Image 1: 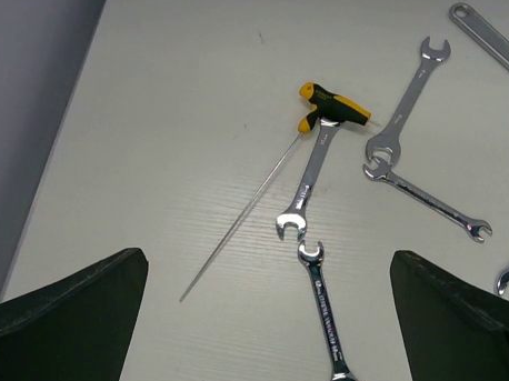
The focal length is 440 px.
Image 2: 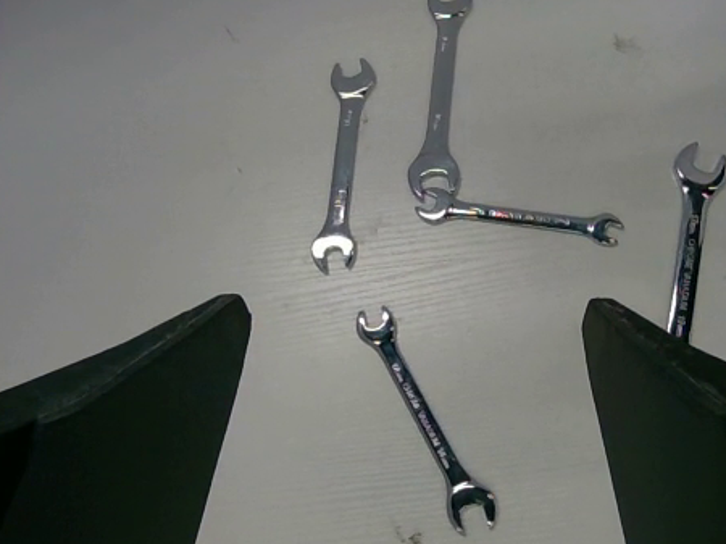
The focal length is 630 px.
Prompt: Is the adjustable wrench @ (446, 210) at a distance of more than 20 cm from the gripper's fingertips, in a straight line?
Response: yep

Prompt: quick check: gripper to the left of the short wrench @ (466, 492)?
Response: yep

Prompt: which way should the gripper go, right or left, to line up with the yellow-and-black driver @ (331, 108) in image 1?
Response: right

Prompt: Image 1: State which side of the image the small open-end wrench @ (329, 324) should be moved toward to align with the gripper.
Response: left

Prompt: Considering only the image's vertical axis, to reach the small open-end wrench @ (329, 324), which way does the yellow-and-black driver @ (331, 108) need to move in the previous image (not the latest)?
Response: down

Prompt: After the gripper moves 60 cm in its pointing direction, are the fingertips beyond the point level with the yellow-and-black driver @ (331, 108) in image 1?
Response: yep

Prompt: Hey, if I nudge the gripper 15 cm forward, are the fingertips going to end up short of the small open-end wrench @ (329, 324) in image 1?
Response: nope

